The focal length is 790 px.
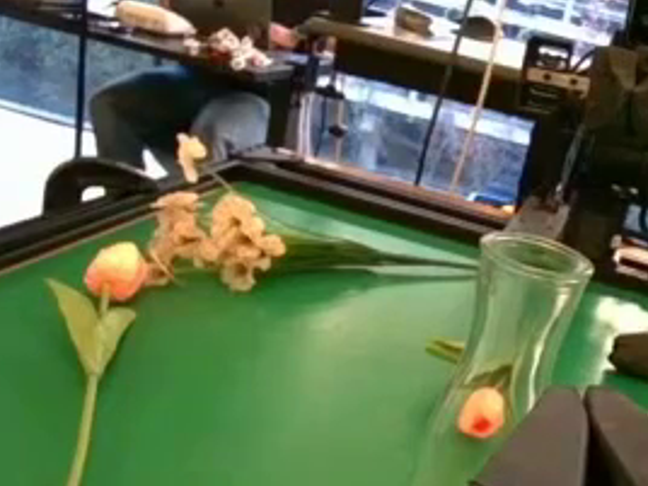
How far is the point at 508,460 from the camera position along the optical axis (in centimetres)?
7.8

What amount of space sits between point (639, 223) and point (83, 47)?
2.083 m

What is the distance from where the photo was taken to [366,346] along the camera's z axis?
0.528 metres

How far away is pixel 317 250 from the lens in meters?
0.654

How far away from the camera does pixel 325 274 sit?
63.9 centimetres

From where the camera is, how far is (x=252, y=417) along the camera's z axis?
43.0 centimetres

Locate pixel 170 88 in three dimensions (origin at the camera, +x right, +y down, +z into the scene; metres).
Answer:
(-0.449, -0.469, 2.577)

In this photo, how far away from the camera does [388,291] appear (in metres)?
0.626

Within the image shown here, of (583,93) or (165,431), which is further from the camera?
(583,93)

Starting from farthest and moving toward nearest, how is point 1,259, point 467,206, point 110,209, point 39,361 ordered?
1. point 467,206
2. point 110,209
3. point 1,259
4. point 39,361

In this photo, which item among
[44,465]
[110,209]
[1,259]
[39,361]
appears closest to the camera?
[44,465]

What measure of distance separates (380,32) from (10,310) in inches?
32.58

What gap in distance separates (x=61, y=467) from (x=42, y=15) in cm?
229.1

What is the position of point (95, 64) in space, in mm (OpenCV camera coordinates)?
(-717, -575, 2787)

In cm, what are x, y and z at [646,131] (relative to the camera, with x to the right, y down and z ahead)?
(22.4, -7.9, 51.9)

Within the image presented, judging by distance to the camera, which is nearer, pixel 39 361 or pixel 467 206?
pixel 39 361

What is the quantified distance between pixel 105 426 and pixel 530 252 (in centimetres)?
22.5

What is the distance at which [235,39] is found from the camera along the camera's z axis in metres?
2.463

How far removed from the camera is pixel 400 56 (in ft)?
3.842

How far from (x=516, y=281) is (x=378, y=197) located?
0.523 metres

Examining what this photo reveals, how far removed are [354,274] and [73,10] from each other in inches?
81.06

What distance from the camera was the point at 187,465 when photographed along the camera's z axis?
38.3cm

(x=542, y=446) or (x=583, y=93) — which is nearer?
(x=542, y=446)
